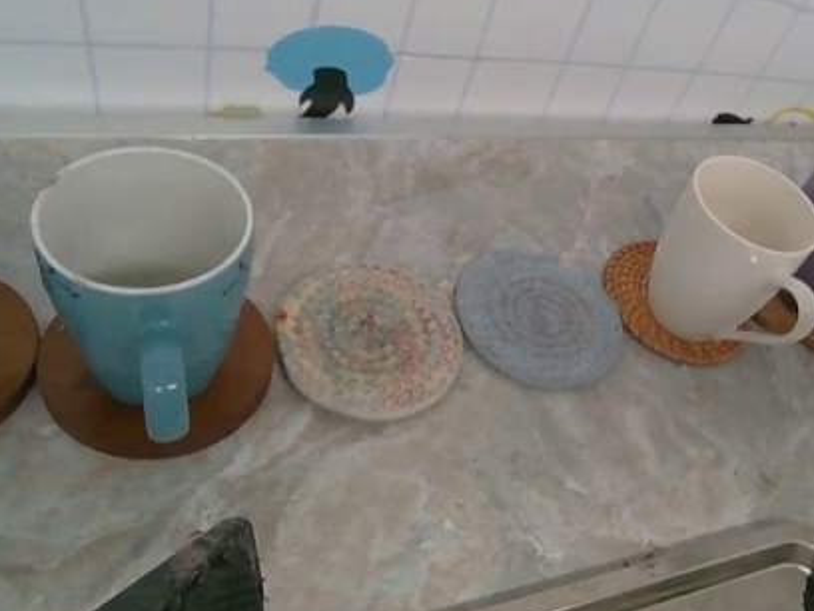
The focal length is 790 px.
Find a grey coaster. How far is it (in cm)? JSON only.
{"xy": [537, 318], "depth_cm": 48.7}
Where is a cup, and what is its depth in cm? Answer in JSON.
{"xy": [715, 252], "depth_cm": 44.2}
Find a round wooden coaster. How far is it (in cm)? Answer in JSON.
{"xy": [0, 374], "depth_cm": 36.0}
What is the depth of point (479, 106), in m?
0.644
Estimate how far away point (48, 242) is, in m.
0.301
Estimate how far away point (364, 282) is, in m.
0.464
